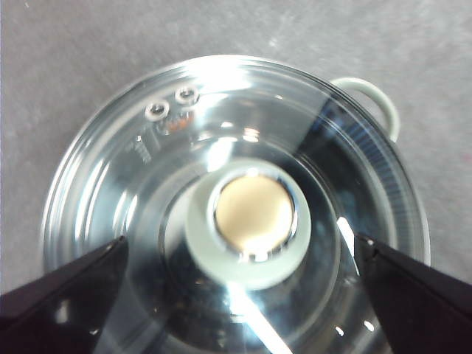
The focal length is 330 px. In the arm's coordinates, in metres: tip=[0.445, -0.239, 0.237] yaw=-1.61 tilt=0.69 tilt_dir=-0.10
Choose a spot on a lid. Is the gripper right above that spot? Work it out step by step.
Lid: pixel (246, 235)
Spot straight below the gripper: (239, 253)
Offset right in the image: about 0.004 m
Offset up in the image: about 0.009 m
Image right, in the arm's axes = (cos(yaw), sin(yaw)) = (cos(-1.61), sin(-1.61)) = (-0.039, -0.999)
Image up, in the arm's axes = (-sin(yaw), cos(yaw)) = (0.999, -0.039)
Move = offset right * image right + offset up * image up = 0.004 * (-0.039, -0.999) + 0.009 * (0.999, -0.039) = (0.009, -0.004) m
New position = tip + move = (0.445, -0.239) + (0.009, -0.004) = (0.454, -0.243) m
Distance to move = sqrt(0.009^2 + (-0.004)^2) = 0.010 m
Lined up (within 0.02 m)? 0.010 < 0.02, so yes
